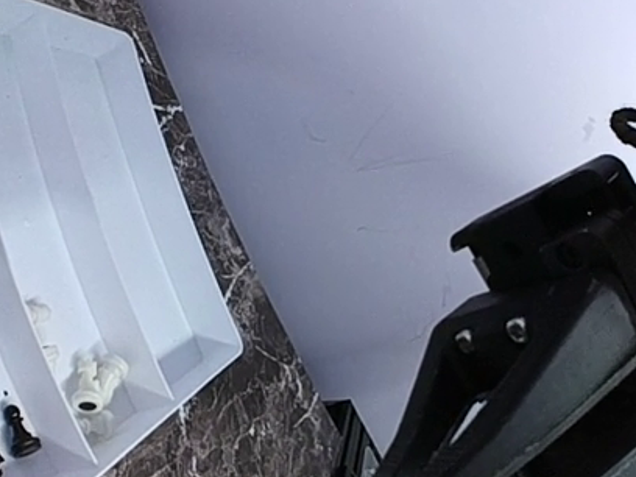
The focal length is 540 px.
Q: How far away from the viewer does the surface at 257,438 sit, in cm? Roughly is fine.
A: 43
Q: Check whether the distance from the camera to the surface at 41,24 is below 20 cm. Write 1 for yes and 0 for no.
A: 0
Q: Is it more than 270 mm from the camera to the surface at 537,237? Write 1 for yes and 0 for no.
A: 0
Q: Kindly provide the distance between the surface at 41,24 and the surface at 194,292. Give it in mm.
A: 220
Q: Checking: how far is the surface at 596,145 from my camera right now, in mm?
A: 540
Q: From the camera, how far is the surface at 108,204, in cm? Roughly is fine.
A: 36
